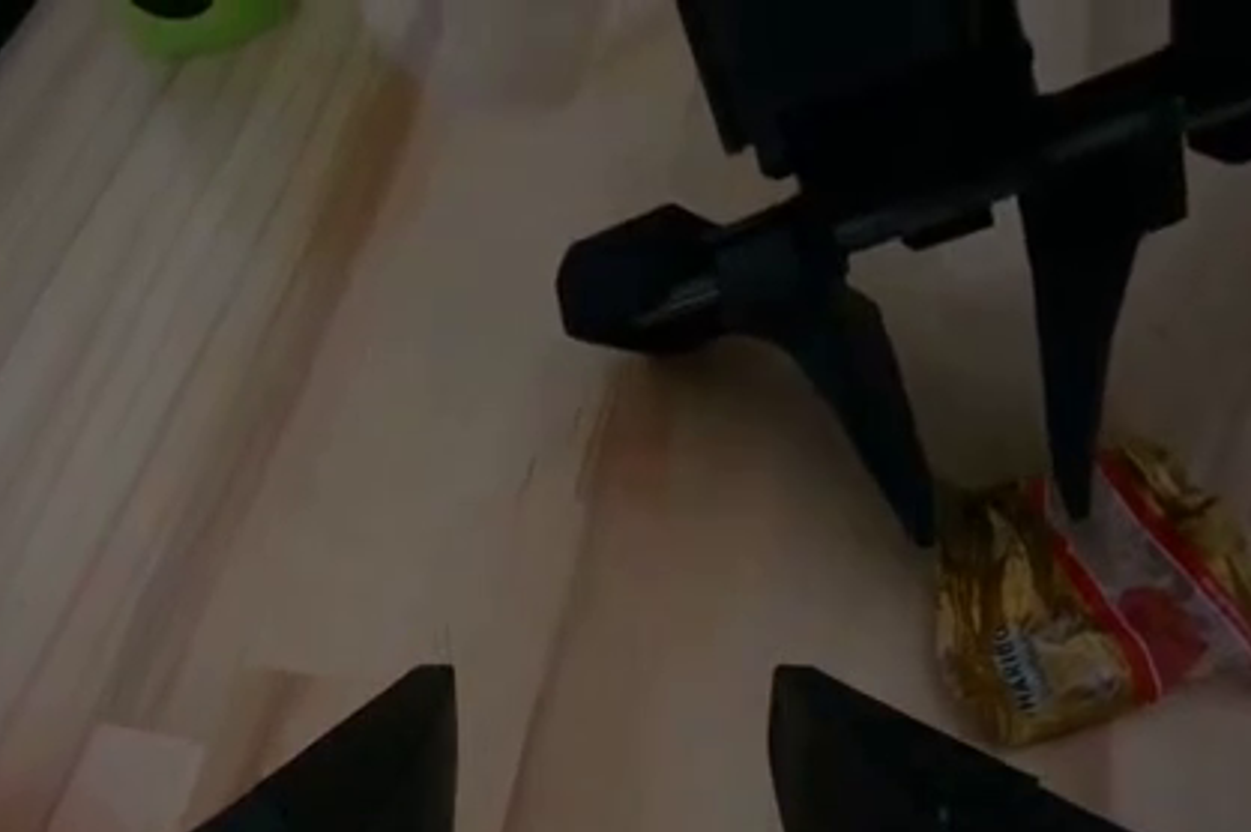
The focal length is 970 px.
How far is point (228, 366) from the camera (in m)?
0.36
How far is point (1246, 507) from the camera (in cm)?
24.8
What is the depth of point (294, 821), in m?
0.07
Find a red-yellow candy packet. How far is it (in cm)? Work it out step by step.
Position in the image: (1108, 609)
Opposite edges: (937, 631), (1247, 549)
Apparent size = √((1247 - 937)² + (631 - 549)²) = 321 px
Real size ≈ 7.5 cm
Depth = focal length · real size / apparent size = 970 · 7.5 / 321 = 22.7 cm
